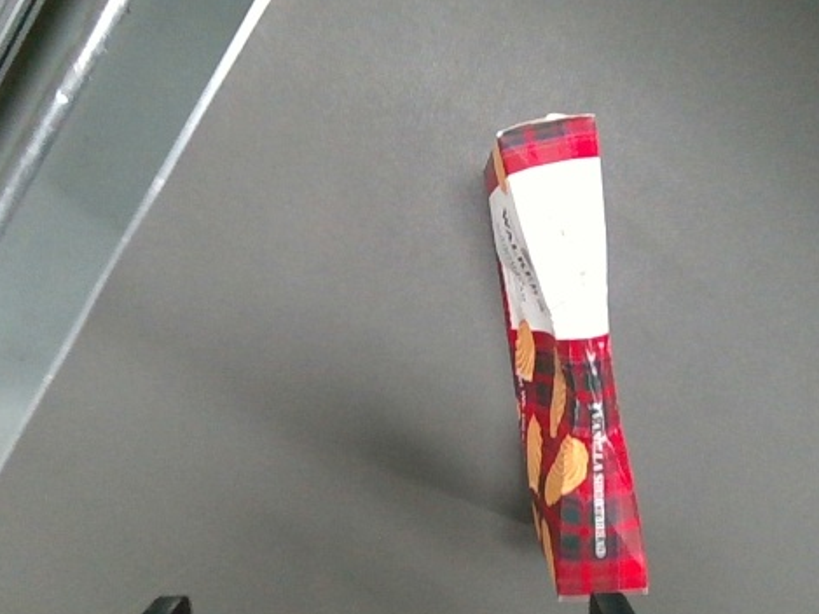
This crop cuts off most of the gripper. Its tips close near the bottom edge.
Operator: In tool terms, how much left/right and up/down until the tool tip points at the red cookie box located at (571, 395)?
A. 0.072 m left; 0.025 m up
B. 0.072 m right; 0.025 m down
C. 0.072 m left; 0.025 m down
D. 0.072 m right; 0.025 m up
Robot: D. 0.072 m right; 0.025 m up
